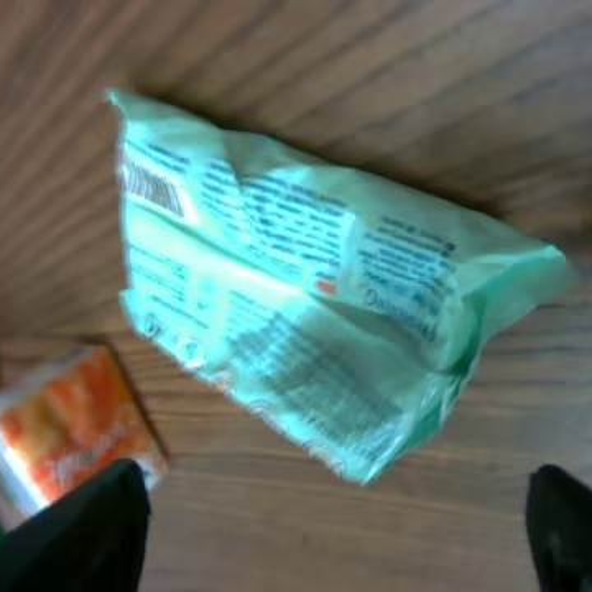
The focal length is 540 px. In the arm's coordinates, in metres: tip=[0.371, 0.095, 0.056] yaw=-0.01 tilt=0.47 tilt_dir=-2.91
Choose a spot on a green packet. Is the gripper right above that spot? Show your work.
Green packet: pixel (328, 286)
Going straight down, the gripper lands at: (412, 386)
Error right in the image ≈ -0.024 m
Error up in the image ≈ 0.016 m
Image right, in the arm's axes = (cos(yaw), sin(yaw)) = (cos(-0.01), sin(-0.01)) = (1.000, -0.010)
Image up, in the arm's axes = (-sin(yaw), cos(yaw)) = (0.010, 1.000)
Move = error right · image right + error up · image up = -0.024 · (1.000, -0.010) + 0.016 · (0.010, 1.000) = (-0.024, 0.016) m
Goal = tip + move = (0.371, 0.095) + (-0.024, 0.016) = (0.347, 0.111) m
Length of the move = √((-0.024)² + 0.016²) = 0.029 m
Lined up (within 0.02 m)? 0.029 ≥ 0.02, so no
